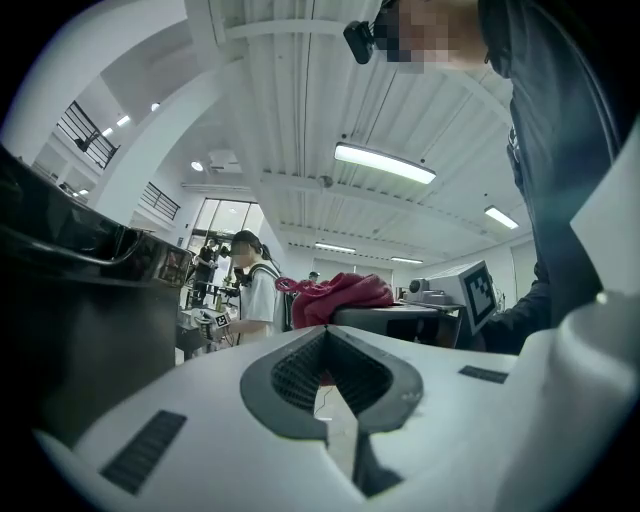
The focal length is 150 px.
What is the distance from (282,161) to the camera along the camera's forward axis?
79.29 inches

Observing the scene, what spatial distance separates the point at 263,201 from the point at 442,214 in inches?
137.47

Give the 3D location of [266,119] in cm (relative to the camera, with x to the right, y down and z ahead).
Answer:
(-65.0, -153.8, 136.3)

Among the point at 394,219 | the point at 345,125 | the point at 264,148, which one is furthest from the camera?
the point at 394,219

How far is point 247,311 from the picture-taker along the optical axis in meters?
0.732

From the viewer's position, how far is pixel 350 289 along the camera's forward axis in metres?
0.145

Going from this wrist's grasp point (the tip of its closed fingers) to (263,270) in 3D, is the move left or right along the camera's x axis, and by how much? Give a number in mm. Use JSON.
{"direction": "left", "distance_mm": 332}

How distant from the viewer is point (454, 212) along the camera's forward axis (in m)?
2.395

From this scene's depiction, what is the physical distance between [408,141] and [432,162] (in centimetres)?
48.7

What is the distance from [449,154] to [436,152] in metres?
0.185

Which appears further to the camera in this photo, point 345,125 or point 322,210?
point 322,210

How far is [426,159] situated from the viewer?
5.086 ft

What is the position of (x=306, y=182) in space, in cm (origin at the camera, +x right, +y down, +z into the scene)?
(-25.3, -109.6, 226.2)

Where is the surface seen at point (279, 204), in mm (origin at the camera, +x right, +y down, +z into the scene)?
(-944, -1038, 3172)

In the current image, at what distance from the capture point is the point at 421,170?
1.400 m

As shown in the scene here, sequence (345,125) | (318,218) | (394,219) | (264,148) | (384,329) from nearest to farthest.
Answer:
1. (384,329)
2. (345,125)
3. (264,148)
4. (394,219)
5. (318,218)

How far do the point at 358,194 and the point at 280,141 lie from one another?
139.3cm

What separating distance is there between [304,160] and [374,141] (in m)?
0.982

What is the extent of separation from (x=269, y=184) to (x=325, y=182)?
3.313ft

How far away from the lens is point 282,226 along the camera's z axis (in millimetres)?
4071

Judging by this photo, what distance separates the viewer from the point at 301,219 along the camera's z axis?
3.721 m

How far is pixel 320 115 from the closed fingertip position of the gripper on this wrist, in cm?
192.7

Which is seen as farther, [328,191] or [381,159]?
[328,191]

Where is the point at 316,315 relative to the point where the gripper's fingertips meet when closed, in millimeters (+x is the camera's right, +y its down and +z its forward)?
(-14, 6, 25)

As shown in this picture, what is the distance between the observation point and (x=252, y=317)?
0.703 m
